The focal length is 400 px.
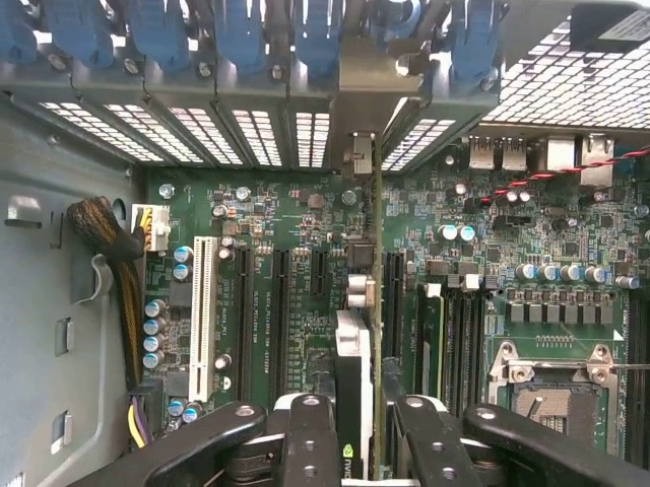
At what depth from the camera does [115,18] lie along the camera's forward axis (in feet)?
0.347

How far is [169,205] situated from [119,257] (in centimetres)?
6.5

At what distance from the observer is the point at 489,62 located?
105 millimetres

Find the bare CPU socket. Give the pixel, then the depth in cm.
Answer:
[554,386], 22.5 cm

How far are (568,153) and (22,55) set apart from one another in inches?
8.88

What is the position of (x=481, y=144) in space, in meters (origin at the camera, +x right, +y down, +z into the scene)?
(0.084, -0.055, 0.212)

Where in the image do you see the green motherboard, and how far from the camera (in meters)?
(285, 217), 0.222 meters

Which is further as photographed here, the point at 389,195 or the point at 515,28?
the point at 389,195

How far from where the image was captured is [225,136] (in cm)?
15.8

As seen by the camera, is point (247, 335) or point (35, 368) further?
point (247, 335)

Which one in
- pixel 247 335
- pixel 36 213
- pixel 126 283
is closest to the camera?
pixel 36 213

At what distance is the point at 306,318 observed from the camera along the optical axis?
22.2 cm

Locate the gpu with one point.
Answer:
[376, 305]

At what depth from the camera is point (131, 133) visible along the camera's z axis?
0.156 m

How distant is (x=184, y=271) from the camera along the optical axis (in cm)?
21.2

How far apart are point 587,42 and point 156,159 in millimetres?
184

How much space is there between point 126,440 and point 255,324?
0.093 metres

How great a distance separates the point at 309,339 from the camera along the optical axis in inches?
8.74

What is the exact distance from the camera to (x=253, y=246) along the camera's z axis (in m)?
0.221

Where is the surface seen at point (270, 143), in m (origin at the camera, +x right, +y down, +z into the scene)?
(-0.022, -0.044, 0.166)
